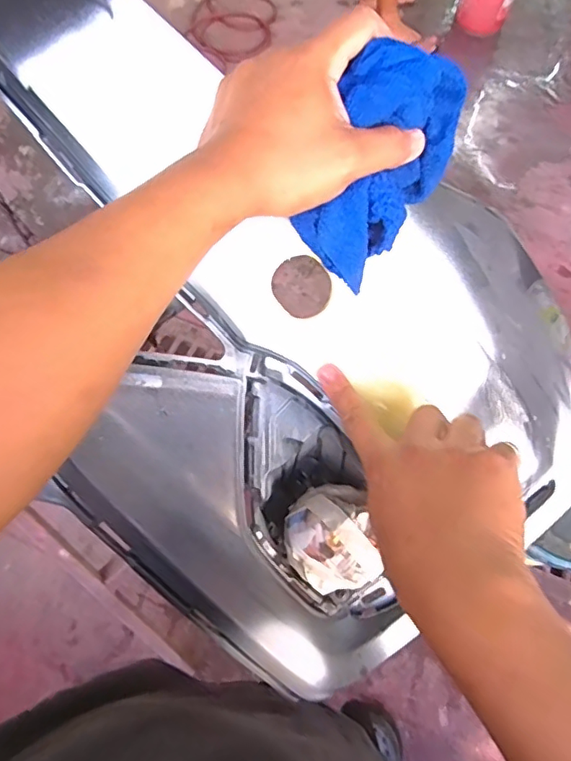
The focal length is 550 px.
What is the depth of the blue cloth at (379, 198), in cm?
35.7
